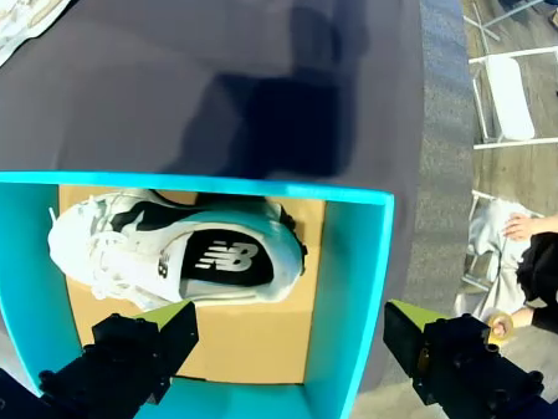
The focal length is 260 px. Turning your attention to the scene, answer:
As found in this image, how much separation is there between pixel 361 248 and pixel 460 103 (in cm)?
31.6

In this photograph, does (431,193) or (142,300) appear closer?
(142,300)

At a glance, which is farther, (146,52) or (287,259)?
(146,52)

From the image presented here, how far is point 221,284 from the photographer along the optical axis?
22.7 centimetres

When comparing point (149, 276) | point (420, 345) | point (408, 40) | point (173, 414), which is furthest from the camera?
point (408, 40)

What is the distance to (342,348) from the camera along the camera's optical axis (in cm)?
21.9

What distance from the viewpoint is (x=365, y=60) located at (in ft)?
0.961

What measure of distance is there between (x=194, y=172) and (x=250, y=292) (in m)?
0.154

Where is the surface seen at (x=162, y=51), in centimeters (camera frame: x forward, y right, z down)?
(26.2, -14.9, -19.5)

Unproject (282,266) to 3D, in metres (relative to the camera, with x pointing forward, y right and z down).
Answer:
(0.188, 0.003, 0.042)

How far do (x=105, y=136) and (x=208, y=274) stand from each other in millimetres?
215

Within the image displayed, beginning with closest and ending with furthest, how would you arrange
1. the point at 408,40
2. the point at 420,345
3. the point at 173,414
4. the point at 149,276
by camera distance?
the point at 420,345
the point at 149,276
the point at 173,414
the point at 408,40

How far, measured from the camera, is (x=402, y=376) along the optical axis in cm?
36.6

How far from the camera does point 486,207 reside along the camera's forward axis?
27.54 inches

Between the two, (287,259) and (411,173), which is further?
(411,173)

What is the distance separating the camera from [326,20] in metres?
0.280

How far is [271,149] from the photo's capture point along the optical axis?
11.57 inches

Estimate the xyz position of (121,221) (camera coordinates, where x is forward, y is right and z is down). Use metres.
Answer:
(0.215, -0.148, 0.012)

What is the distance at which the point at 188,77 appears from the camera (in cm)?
27.2

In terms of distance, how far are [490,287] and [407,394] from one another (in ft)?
2.391

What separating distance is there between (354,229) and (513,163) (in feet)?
5.941

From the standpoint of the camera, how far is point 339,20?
0.281 meters

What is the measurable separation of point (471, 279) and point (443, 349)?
1296 millimetres
